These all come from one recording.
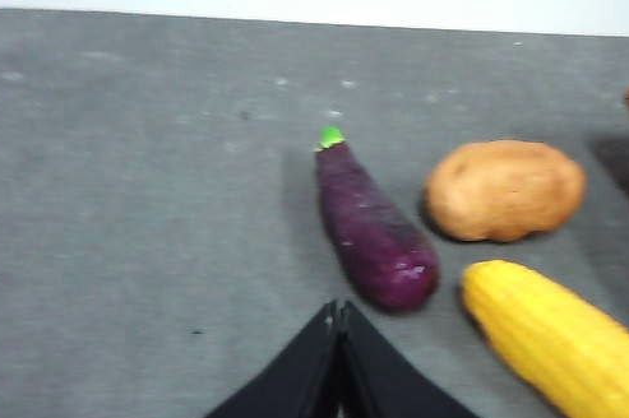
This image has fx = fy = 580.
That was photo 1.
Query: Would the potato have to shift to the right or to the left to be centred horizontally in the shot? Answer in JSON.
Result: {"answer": "left"}
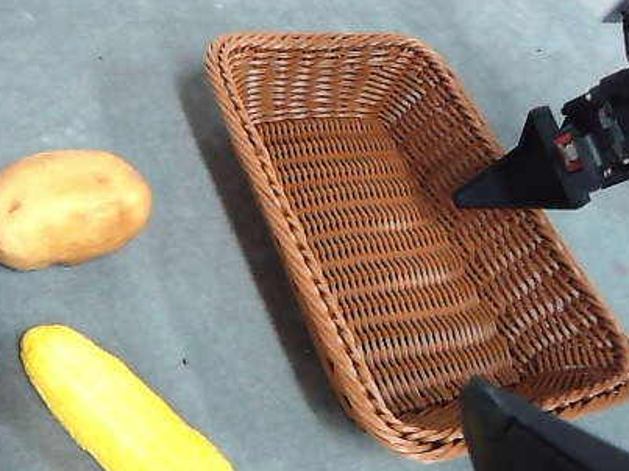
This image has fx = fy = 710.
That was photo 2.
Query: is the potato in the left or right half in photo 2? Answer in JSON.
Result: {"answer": "left"}
